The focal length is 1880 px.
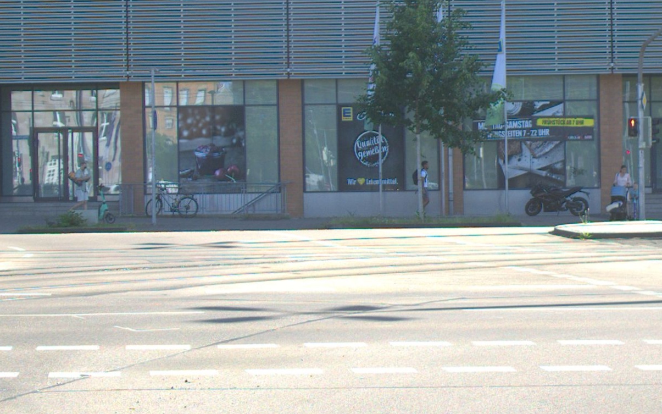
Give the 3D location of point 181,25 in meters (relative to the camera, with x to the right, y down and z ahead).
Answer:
(-5.01, -6.03, 62.91)

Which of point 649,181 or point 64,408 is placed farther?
point 649,181

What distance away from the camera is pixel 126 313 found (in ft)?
59.5

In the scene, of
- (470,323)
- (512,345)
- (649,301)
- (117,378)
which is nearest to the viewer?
(117,378)

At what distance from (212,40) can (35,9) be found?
604 cm

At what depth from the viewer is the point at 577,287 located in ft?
70.1

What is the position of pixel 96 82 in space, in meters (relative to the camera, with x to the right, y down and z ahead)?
(-8.17, -4.30, 65.73)

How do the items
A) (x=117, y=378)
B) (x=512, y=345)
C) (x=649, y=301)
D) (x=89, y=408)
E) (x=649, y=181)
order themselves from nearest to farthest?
(x=89, y=408)
(x=117, y=378)
(x=512, y=345)
(x=649, y=301)
(x=649, y=181)

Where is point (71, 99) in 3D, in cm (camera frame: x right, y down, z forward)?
(-904, -371, 6589)

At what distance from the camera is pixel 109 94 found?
216 feet

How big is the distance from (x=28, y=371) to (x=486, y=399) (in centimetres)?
338

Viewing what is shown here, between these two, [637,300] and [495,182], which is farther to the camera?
[495,182]

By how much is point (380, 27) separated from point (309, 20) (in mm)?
2381

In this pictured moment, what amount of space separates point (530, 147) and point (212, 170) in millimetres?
10732

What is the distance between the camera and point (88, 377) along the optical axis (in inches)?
515

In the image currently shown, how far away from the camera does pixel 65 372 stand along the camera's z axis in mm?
13312

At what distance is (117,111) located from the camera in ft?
216

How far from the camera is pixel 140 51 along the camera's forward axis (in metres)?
63.0

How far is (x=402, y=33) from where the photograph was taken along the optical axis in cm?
5384

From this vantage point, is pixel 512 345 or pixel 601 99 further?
pixel 601 99

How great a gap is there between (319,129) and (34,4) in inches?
408

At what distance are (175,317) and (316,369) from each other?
422 centimetres

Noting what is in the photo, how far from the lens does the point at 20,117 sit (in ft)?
217
